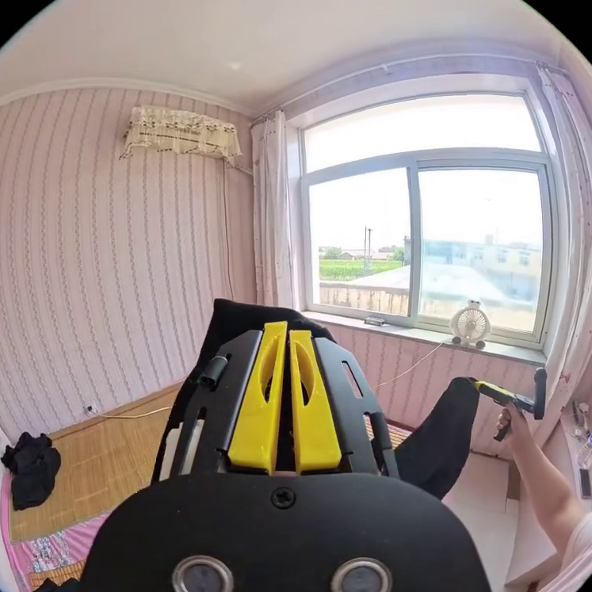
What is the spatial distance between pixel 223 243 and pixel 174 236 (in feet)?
1.514

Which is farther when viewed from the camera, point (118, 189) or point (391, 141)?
point (391, 141)

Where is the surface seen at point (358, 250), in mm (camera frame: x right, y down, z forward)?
(532, -398, 1853)

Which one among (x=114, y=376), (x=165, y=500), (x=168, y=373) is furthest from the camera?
(x=168, y=373)

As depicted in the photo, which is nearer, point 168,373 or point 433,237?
point 433,237

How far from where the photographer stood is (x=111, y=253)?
122.4 cm

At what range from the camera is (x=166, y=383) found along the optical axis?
5.618 ft

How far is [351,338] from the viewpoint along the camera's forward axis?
5.991ft

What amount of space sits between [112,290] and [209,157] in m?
1.271

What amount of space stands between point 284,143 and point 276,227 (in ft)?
2.396

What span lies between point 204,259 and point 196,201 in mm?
494

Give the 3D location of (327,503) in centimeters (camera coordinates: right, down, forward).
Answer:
(0.8, 5.0, 3.9)

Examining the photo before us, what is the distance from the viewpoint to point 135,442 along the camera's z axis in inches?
36.54

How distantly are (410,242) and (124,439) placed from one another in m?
2.394

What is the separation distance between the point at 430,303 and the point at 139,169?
2.346 m

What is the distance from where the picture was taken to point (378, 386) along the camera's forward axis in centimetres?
168.3

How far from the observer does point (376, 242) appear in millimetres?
1731

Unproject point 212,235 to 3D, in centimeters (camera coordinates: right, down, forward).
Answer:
(-71.5, -53.4, 183.3)

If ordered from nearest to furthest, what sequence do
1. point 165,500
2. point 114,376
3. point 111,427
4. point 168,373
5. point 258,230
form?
point 165,500 → point 111,427 → point 114,376 → point 168,373 → point 258,230

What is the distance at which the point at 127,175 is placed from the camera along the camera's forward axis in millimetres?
1151

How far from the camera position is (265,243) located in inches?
81.64

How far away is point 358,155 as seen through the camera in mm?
1593

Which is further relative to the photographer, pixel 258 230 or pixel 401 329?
pixel 258 230
